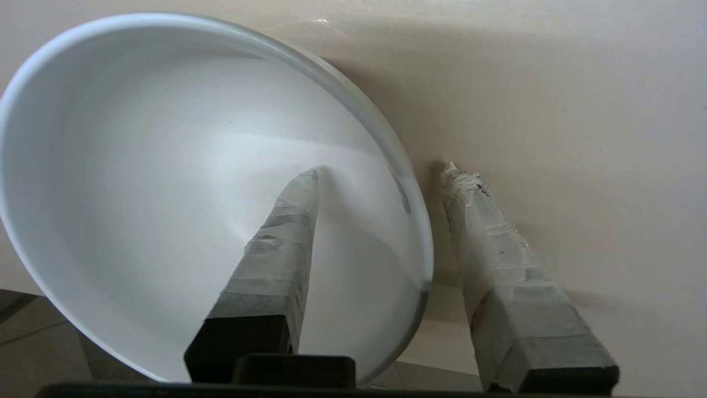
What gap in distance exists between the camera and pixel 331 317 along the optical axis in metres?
0.167

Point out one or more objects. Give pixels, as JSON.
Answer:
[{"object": "dish", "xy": [165, 165]}]

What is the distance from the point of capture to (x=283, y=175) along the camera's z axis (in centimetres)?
16.7
